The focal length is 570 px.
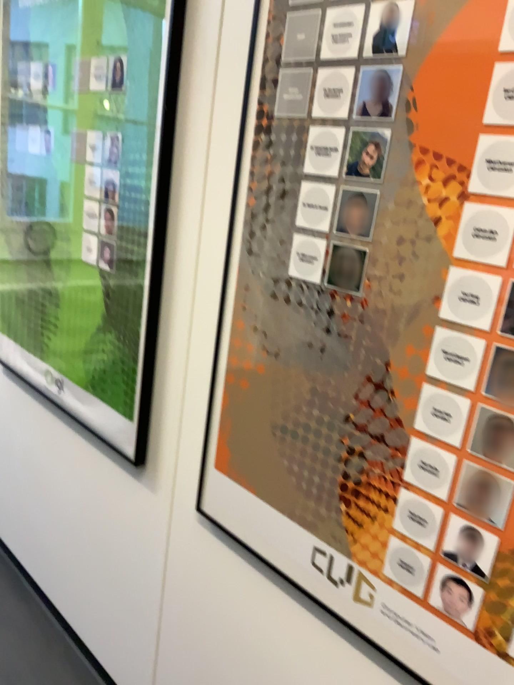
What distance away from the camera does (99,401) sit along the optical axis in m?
1.55

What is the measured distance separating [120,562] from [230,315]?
89 cm

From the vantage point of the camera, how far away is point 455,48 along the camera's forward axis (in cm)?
77

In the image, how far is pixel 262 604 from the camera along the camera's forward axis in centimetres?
121

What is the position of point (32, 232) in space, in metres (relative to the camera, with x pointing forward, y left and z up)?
(1.74, 0.68, 0.31)

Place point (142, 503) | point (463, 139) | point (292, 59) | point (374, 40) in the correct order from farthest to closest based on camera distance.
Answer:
point (142, 503) → point (292, 59) → point (374, 40) → point (463, 139)

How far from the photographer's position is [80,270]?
155 cm

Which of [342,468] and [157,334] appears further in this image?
[157,334]

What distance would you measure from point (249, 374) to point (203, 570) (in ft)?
1.73

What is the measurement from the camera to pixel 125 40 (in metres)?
1.28

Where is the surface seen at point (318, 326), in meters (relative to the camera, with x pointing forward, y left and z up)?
(1.00, -0.11, 0.01)

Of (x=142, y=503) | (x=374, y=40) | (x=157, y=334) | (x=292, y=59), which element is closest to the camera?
(x=374, y=40)

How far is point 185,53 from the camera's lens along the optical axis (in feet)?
3.91

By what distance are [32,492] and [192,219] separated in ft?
4.30

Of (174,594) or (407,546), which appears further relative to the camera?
(174,594)

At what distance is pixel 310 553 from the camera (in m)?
1.06

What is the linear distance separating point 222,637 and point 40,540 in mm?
981

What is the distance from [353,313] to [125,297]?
0.68 m

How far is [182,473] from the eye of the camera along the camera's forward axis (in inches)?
53.1

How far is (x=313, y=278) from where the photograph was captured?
0.99 m

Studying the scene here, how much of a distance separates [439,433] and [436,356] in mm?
116

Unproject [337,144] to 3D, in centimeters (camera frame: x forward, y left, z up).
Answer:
(93, -13, 31)

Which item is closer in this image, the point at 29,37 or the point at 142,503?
the point at 142,503
